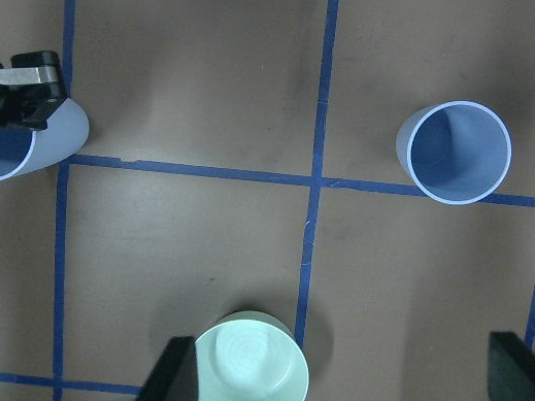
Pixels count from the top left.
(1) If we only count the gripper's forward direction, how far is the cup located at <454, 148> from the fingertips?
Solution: 11.8 inches
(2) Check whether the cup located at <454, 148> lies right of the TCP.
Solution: yep
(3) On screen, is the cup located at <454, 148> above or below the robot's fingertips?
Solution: above
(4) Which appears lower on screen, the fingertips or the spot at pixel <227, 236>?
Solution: the fingertips
